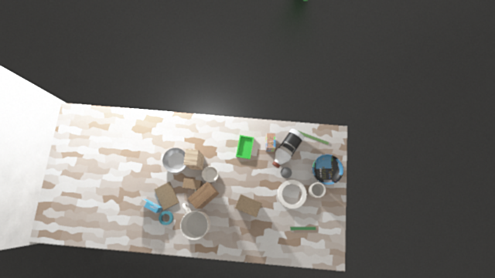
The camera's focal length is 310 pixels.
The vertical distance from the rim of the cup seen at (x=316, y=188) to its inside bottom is 5.2 centimeters.
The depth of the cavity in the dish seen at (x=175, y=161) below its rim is 3.2 centimeters.
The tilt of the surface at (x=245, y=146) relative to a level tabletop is 0°.
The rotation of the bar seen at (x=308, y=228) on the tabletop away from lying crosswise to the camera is 1°.
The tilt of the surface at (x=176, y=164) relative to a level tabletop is 0°.
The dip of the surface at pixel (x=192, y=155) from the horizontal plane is 1°.
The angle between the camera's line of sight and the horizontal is 78°.
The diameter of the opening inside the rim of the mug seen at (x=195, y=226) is 9.2 centimeters.
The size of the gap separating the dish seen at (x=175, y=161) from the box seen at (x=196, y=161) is 1.0 centimeters.
